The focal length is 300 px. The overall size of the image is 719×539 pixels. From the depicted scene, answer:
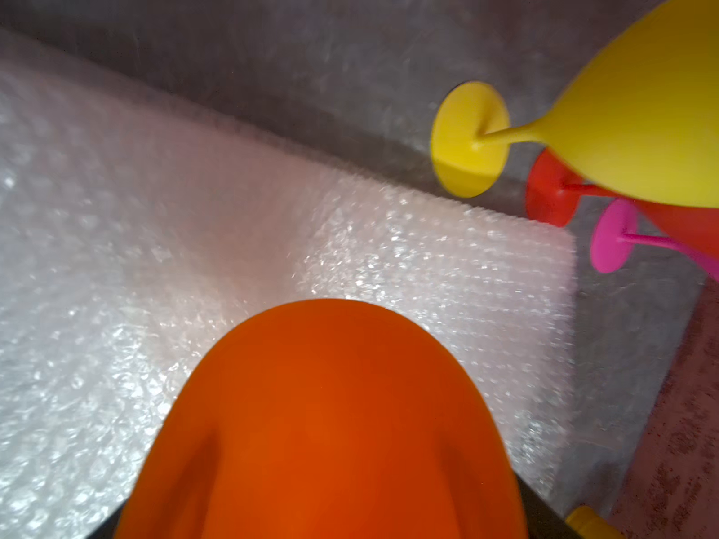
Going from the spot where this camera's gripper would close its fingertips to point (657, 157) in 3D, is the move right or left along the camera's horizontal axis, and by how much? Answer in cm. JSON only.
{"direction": "right", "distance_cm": 11.8}

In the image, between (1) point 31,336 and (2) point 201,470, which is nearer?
(2) point 201,470

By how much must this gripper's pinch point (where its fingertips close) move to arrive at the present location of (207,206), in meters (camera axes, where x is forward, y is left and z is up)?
(0.038, 0.061, 0.077)

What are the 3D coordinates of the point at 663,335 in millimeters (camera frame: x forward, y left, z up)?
(460, -414, -85)

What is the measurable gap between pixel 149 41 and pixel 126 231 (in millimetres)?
87

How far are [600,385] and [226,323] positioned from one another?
464mm

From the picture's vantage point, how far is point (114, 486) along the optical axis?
0.137 metres

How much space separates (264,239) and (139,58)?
97 millimetres

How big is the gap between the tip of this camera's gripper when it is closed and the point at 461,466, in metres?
0.039

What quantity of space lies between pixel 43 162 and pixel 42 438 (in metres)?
0.109

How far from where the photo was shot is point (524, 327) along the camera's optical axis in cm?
25.6

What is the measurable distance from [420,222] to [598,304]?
0.295 meters

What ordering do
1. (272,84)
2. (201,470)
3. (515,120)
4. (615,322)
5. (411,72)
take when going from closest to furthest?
(201,470) → (272,84) → (411,72) → (515,120) → (615,322)

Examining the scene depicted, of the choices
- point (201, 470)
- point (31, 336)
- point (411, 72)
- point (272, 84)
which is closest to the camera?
point (201, 470)

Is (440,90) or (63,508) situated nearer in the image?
(63,508)

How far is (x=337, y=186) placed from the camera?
0.165m

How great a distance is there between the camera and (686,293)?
1.520ft

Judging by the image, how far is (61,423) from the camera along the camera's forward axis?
12.1 cm

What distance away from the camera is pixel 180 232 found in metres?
0.130

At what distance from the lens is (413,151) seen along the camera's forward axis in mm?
213

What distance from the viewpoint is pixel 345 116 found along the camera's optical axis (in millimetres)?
185

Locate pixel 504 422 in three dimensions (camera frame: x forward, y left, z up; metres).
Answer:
(0.261, -0.117, -0.117)

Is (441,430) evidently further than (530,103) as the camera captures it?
No

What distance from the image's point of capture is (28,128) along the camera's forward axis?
0.101 metres

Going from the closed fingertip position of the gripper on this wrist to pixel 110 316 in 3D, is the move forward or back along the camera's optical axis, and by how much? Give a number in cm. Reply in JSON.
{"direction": "forward", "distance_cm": 2.7}

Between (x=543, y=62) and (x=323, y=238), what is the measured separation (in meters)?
0.228

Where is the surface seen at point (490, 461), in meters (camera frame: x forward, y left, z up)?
(0.074, -0.030, -0.042)
